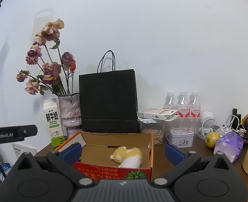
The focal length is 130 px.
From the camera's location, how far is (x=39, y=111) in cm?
72.0

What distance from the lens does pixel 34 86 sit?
455mm

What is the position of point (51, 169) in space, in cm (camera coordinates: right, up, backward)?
(-5.0, -4.5, -6.8)

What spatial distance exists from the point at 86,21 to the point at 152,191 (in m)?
0.76

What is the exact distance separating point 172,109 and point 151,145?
0.21 meters

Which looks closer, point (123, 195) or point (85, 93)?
point (123, 195)

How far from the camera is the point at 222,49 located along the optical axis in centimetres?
49.5

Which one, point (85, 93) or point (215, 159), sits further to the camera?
point (85, 93)

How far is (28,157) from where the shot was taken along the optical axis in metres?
0.06

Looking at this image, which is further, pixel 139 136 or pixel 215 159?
pixel 139 136

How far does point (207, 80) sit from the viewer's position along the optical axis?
54.1cm

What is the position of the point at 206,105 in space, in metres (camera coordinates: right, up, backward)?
(0.427, -0.015, -0.560)

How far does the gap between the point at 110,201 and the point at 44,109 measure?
1.950ft

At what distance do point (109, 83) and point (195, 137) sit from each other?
479 millimetres

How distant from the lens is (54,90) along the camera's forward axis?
54.5cm

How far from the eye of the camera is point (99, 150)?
0.51m

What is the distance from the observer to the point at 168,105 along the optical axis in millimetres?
571
